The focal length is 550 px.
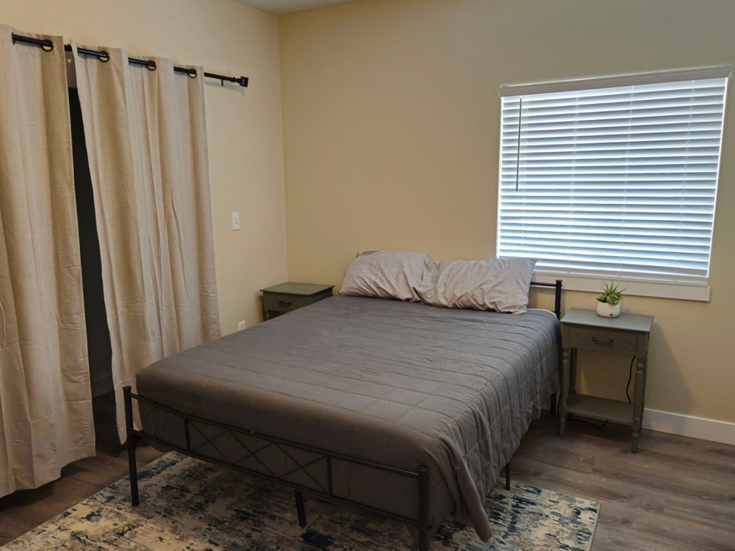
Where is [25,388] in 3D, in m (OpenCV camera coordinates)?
(-1.58, 0.52, 2.50)

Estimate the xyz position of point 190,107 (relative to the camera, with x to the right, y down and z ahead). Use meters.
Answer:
(-1.08, -1.02, 3.33)

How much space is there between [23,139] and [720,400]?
150 inches

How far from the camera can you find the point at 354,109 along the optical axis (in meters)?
3.95

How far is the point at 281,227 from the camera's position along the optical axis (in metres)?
4.35

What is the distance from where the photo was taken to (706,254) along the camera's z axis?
309 centimetres

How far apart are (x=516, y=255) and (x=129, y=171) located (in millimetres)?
2376

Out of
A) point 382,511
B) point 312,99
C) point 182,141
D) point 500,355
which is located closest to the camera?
point 382,511

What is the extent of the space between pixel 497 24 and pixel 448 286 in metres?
1.63

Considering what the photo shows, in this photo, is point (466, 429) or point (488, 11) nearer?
point (466, 429)

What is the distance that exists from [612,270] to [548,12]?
5.09ft

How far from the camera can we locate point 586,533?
2.35 meters

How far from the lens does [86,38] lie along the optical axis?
278 centimetres

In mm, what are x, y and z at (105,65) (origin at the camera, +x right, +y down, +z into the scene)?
(-1346, -1076, 2788)

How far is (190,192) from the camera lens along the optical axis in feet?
11.1

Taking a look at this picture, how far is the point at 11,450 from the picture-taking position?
2508 mm

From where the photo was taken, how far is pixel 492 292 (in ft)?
11.0

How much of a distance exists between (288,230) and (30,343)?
2.22m

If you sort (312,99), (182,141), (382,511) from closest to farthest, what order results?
(382,511) → (182,141) → (312,99)

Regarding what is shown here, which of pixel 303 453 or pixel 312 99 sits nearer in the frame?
pixel 303 453

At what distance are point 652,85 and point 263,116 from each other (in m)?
2.52

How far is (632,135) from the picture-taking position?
125 inches

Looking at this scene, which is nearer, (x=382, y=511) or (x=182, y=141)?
(x=382, y=511)
